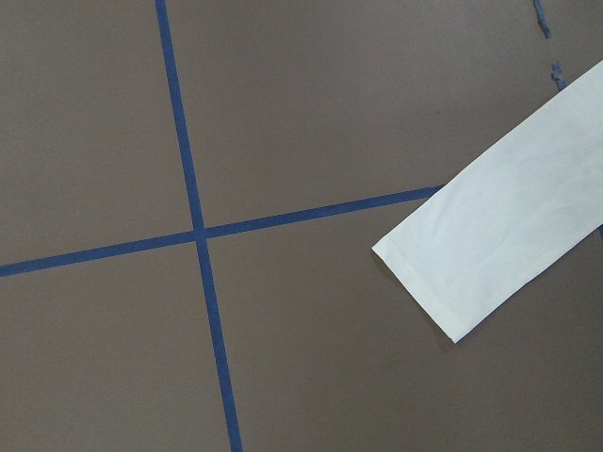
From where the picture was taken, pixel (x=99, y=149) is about 419 millimeters away.
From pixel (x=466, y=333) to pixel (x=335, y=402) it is 141 millimeters.
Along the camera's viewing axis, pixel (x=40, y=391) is 384 millimeters out.
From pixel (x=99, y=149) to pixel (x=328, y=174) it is 221 millimeters.
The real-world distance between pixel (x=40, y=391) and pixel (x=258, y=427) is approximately 195 millimeters.
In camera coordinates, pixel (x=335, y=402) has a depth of 402 millimeters.
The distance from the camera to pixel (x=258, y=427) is 394 millimeters.
